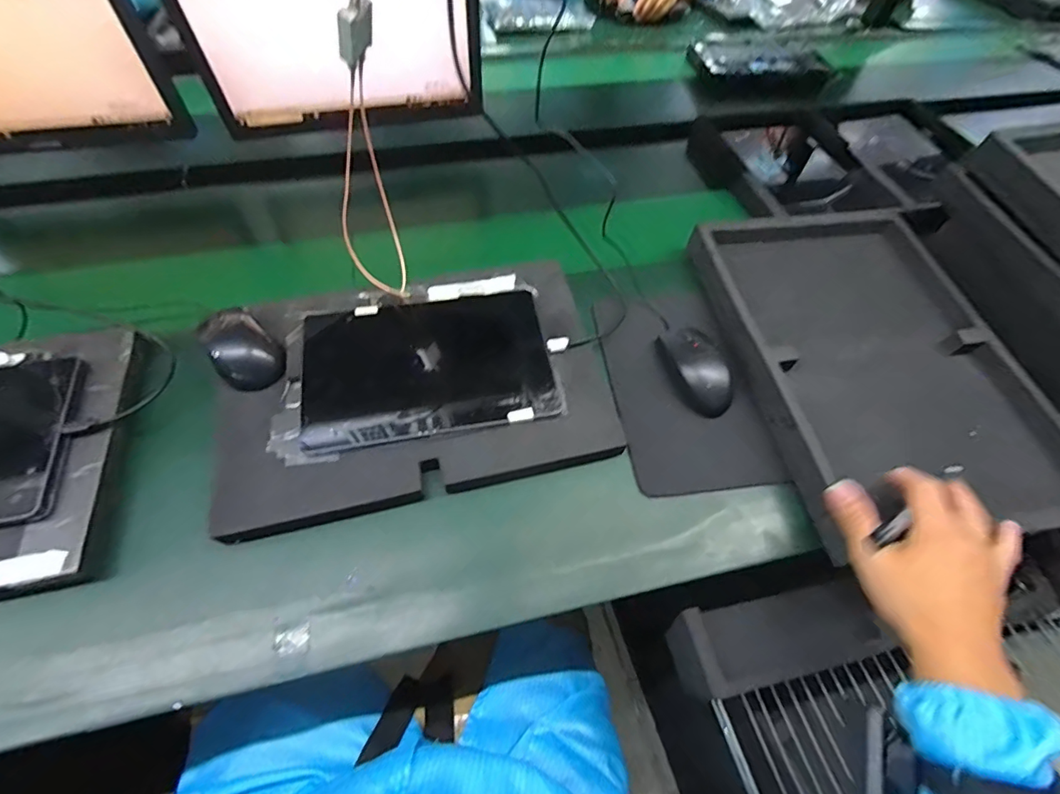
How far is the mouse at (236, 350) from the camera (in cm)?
50.1
